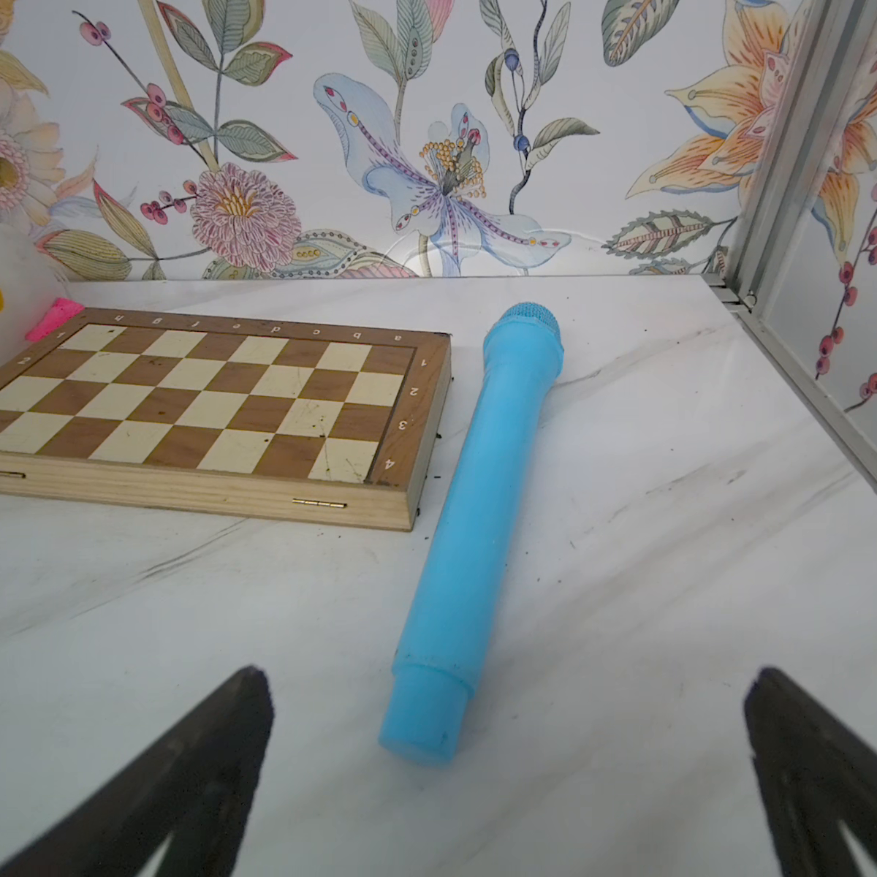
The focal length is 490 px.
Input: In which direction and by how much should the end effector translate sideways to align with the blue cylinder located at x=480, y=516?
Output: 12 millimeters to the left.
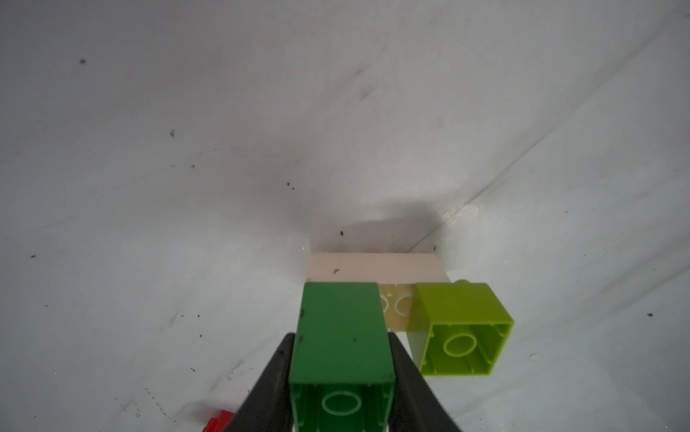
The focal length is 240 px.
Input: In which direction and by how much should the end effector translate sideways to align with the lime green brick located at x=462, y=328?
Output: 47 millimeters to the right.
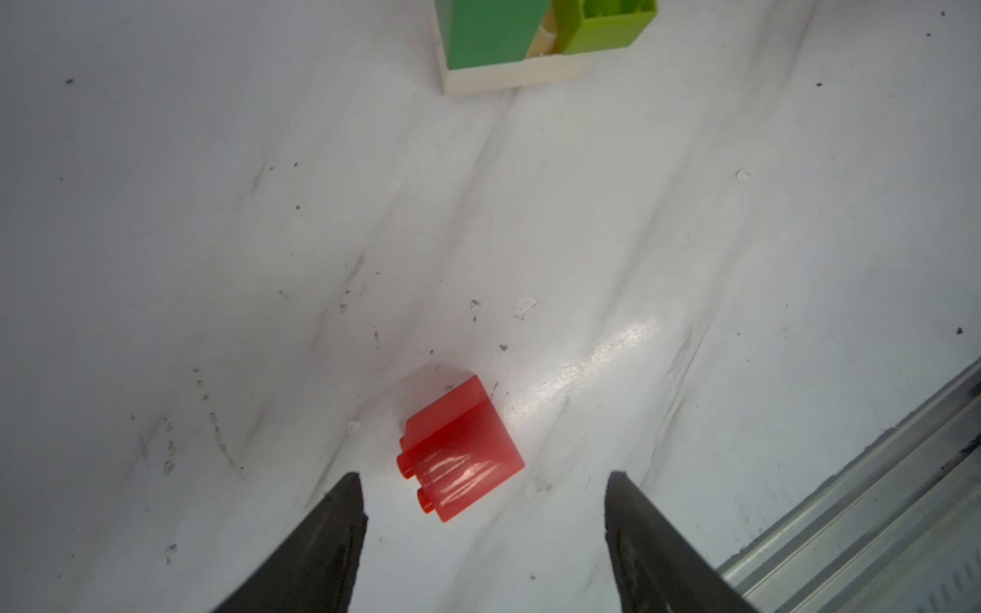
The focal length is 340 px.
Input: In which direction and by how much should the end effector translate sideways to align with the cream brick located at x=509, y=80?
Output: 10 millimeters to the right.
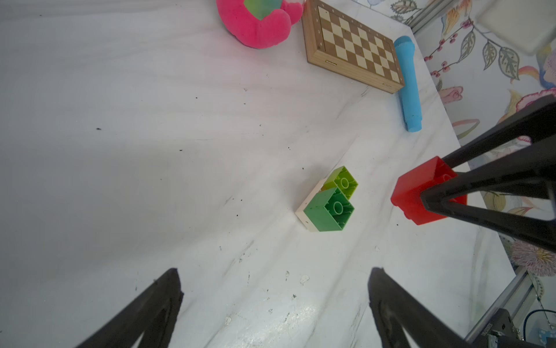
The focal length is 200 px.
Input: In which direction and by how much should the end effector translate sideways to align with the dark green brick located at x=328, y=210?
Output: 55 millimeters to the right.
